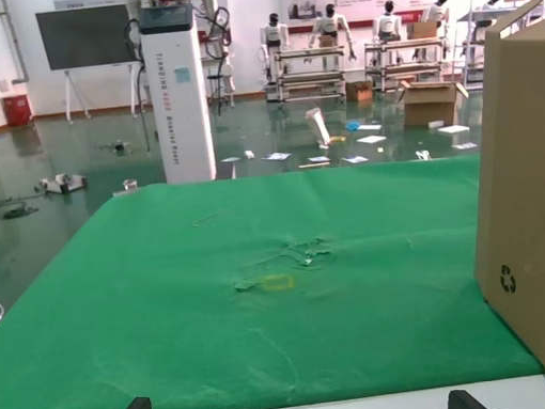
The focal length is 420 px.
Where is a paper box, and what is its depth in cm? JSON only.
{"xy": [426, 29], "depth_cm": 540.5}
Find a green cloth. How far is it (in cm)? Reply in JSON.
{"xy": [296, 288], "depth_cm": 45.7}
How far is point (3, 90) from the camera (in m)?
5.792
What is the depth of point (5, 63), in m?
5.760
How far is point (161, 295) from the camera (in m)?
0.463
